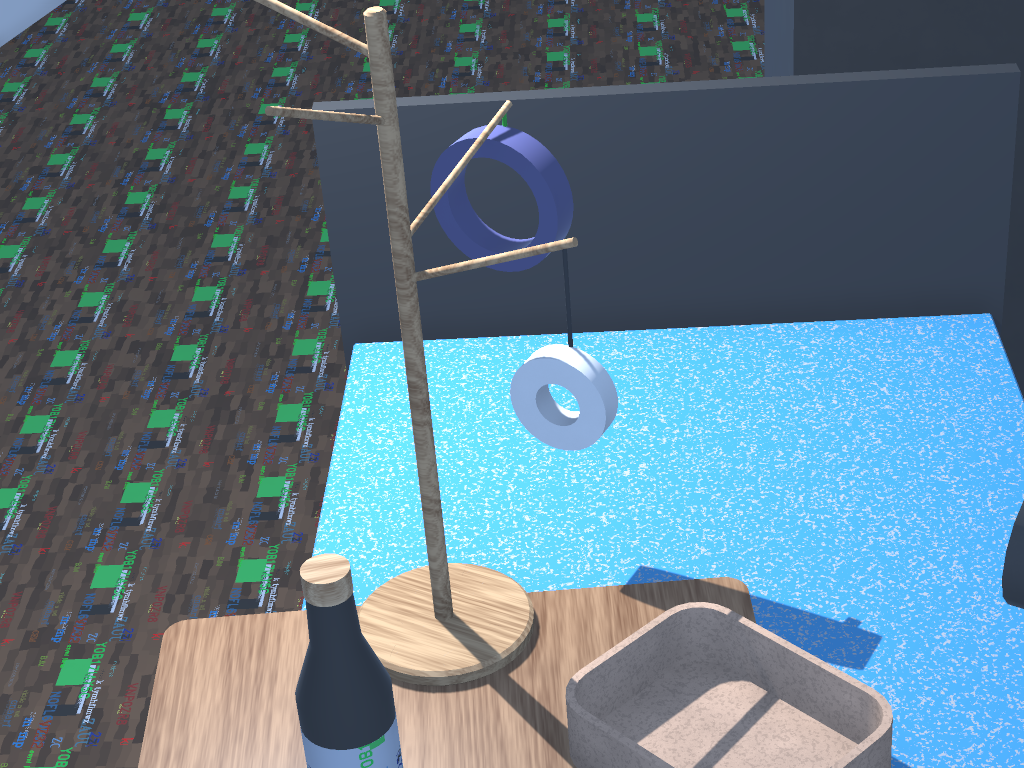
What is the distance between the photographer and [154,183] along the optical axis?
14.431ft

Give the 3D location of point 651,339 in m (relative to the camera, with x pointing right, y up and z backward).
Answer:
(0.131, 0.042, -1.773)

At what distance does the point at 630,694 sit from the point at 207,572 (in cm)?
184.7

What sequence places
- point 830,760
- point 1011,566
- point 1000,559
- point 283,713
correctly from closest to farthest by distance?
point 1011,566
point 830,760
point 283,713
point 1000,559

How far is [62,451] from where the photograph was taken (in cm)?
343.5

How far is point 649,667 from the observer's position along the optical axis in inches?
52.86

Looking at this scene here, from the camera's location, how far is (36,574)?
3118 millimetres

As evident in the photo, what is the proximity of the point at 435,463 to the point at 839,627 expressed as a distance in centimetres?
32.6

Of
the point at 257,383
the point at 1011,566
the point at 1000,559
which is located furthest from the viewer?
the point at 257,383

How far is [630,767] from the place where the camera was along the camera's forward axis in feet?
4.053

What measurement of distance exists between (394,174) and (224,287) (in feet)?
9.065

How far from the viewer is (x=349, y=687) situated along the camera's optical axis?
3.729 ft

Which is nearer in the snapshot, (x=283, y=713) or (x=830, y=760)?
(x=830, y=760)

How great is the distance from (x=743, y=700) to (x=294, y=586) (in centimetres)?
178.8

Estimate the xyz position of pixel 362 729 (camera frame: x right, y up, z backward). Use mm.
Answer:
(-91, -210, -1147)

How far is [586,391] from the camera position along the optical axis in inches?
47.85

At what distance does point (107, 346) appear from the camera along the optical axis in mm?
3755

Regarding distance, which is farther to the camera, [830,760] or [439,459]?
[439,459]

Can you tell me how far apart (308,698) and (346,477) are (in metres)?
0.480

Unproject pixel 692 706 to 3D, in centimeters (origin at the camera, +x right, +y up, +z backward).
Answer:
(12.7, -22.7, -132.9)

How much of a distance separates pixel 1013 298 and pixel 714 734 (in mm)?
1381

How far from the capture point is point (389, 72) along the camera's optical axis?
1.186m
